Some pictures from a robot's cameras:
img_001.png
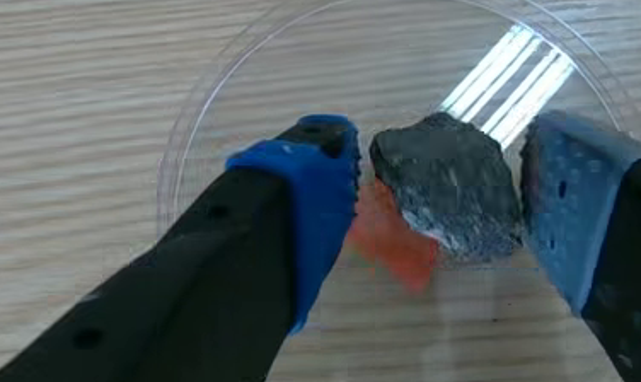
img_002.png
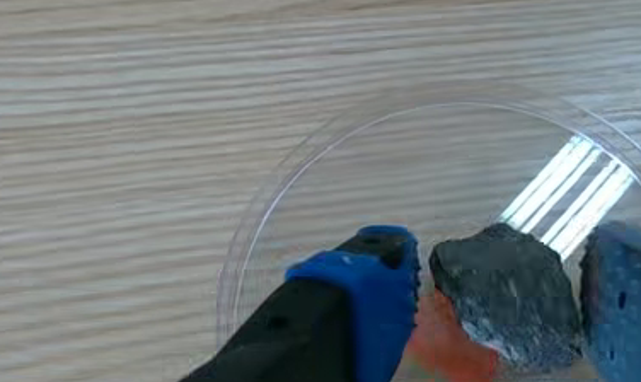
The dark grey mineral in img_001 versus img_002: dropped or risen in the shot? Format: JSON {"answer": "risen"}
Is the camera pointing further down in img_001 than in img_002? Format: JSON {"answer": "yes"}
